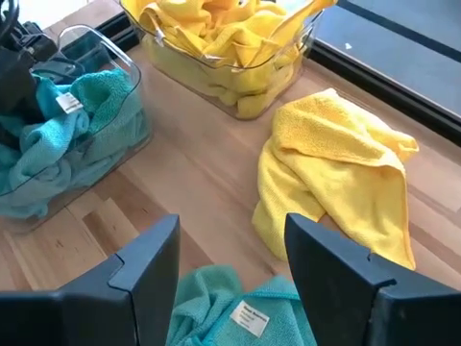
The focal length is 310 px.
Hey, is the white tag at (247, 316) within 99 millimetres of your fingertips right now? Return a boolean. False
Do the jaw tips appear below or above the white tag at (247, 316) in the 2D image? Above
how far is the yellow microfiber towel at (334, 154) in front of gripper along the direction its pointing Around 260 millimetres
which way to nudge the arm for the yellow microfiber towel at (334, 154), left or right Right
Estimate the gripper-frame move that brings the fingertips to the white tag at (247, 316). Right by 26 millimetres, then down by 177 millimetres, then forward by 135 millimetres
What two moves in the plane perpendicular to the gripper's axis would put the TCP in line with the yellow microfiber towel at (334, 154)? Right by 140 millimetres, then down by 53 millimetres
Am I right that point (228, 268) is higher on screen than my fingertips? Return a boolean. False
